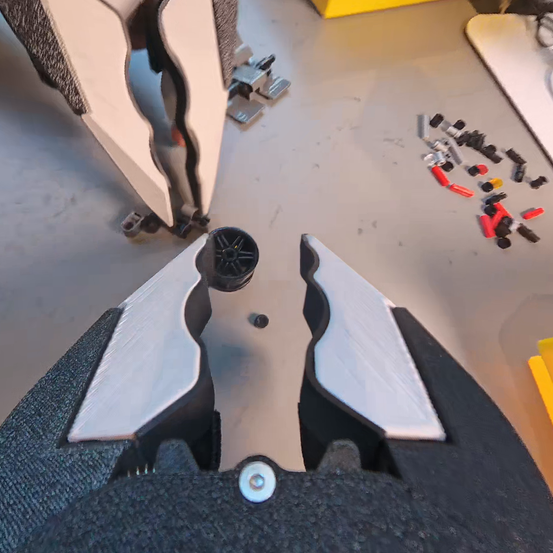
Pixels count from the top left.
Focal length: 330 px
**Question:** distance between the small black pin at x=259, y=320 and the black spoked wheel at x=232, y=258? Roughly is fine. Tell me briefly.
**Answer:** roughly 4 centimeters

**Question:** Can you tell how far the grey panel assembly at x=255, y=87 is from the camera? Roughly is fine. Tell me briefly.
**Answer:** Approximately 22 centimeters.

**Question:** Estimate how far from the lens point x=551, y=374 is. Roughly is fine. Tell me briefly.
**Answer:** Roughly 17 centimeters from the viewpoint.

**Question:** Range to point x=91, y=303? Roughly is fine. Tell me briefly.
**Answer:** Maybe 16 centimeters.

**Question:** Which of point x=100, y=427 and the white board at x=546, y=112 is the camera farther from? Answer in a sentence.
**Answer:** The white board at x=546, y=112 is the more distant one.

